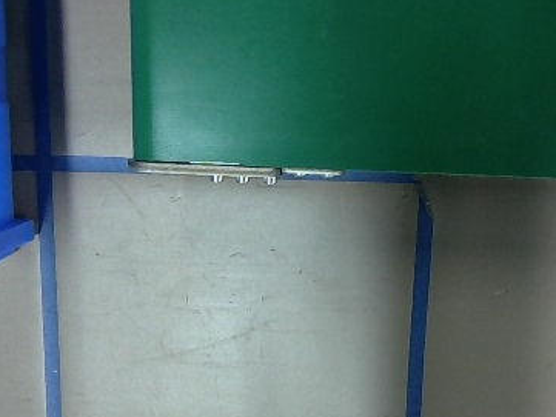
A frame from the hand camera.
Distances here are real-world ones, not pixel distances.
Input: distance between the spot at pixel (404, 276) and the spot at pixel (261, 242)?
Output: roughly 9.4 cm
Input: distance between the spot at pixel (465, 19) and the spot at pixel (136, 394)?
Output: roughly 31.6 cm
Input: distance between the spot at pixel (545, 262) and the spot at pixel (267, 277)?
Output: roughly 17.9 cm
Input: What is the depth value of the spot at pixel (136, 394)?
Output: roughly 48.3 cm
